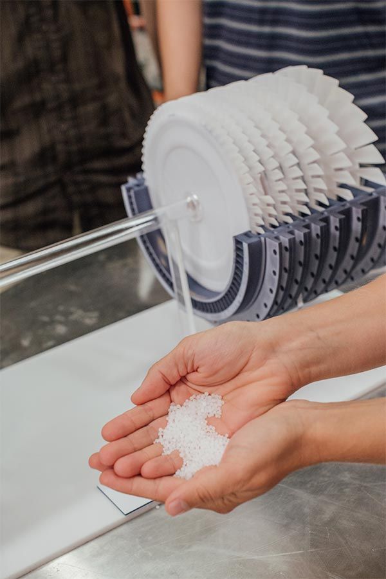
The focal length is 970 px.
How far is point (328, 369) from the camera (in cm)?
81.9
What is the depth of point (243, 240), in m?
0.914
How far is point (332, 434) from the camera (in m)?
0.718
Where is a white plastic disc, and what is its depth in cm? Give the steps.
Location: (202, 177)
Edges: (165, 108), (226, 284)
Size in pixels = sqrt((226 - 165)**2 + (284 - 108)**2) = 186 px
Actual size ~ 19.1 cm
Depth = focal length * actual size / size in pixels = 970 * 19.1 / 186 = 99.6 cm
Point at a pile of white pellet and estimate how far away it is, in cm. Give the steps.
Location: (193, 433)
Edges: (188, 478), (199, 394)
Size in pixels = sqrt((199 - 188)**2 + (478 - 394)**2) = 85 px
Actual size ~ 7.0 cm
Depth = focal length * actual size / size in pixels = 970 * 7.0 / 85 = 79.9 cm
